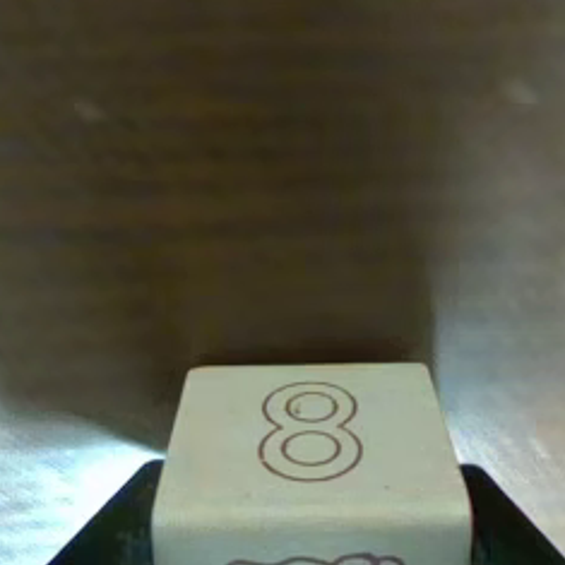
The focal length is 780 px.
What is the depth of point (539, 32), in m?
0.09
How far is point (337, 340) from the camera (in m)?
0.10
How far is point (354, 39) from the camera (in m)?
0.09
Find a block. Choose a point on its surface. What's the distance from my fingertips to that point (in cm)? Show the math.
Where the fingertips would meet: pixel (303, 505), depth ~ 9.5 cm
Block: pixel (313, 506), depth ~ 7.4 cm
Ahead = object depth - fingertip depth = 7.4 - 9.5 = -2.1 cm
Right of the fingertips ~ 0.1 cm
Down from the fingertips ~ -0.7 cm
Distance = sqrt(ahead**2 + right**2 + down**2) = sqrt((-2.1)**2 + 0.1**2 + (-0.7)**2) = 2.2 cm
